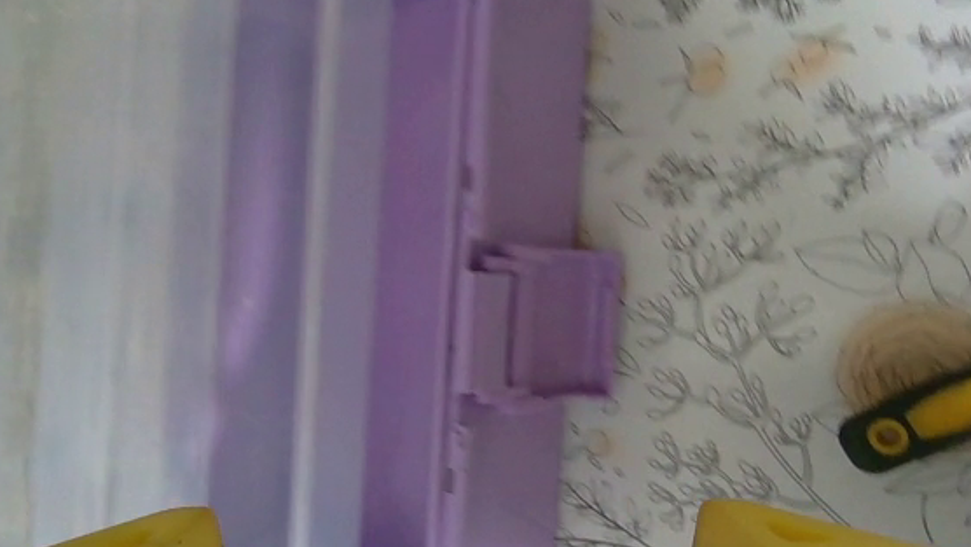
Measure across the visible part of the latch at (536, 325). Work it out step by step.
Physical size ≈ 4.4 cm
Opposite edges: (532, 400), (542, 248)
Size in the image = √((542 - 532)² + (400 - 248)²) = 152 px
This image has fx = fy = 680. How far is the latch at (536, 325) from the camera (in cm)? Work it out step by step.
Depth = focal length × physical size / size in the image = 680 × 4.4 / 152 = 19.7 cm
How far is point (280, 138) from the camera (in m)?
0.223
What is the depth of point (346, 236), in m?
0.188
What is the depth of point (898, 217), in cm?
17.7
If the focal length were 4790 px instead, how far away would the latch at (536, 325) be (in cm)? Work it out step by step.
Depth = focal length × physical size / size in the image = 4790 × 4.4 / 152 = 138.7 cm
